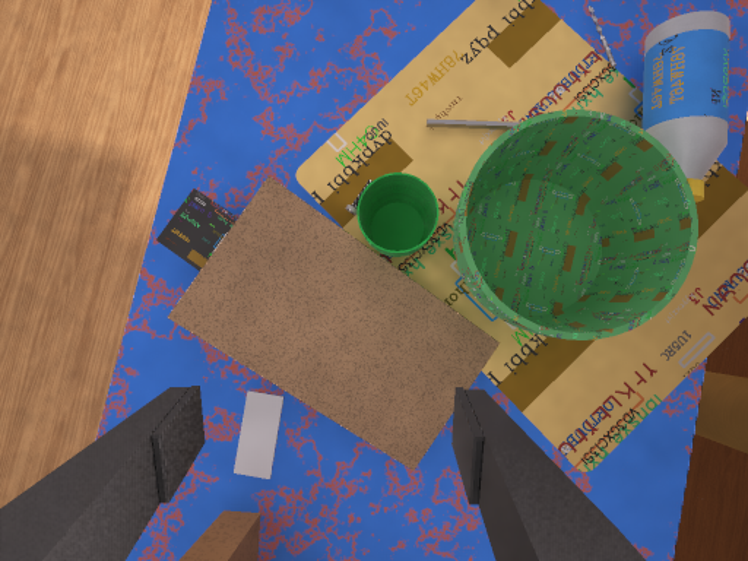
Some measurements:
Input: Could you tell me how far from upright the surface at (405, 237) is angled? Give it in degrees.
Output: 90
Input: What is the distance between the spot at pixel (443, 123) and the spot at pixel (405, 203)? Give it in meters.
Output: 0.080
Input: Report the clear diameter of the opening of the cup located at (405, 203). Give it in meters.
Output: 0.059
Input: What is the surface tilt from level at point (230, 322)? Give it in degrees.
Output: 16
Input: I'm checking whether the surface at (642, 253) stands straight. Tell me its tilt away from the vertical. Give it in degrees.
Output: 7
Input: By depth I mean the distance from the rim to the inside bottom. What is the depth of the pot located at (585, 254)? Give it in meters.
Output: 0.099
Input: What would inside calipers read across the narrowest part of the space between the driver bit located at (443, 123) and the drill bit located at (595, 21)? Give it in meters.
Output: 0.096
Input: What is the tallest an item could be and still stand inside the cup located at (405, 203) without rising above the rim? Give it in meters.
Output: 0.059
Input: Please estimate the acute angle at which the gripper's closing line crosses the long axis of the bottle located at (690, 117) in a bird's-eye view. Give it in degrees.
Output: 86
